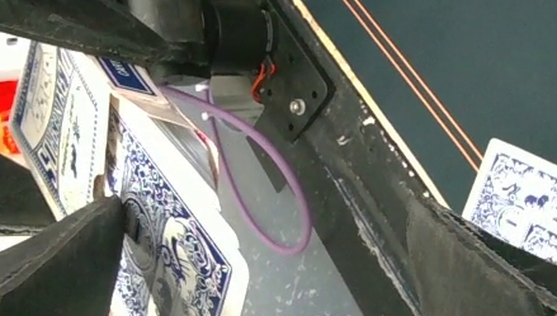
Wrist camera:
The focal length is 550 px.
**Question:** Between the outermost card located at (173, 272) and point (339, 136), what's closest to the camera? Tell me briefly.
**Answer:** Looks like the outermost card located at (173, 272).

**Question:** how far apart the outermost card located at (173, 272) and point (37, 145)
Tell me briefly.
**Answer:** Estimated: 96 millimetres.

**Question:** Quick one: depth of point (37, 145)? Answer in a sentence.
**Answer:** It's 193 millimetres away.

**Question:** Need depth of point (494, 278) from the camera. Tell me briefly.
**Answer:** Somewhere near 92 millimetres.

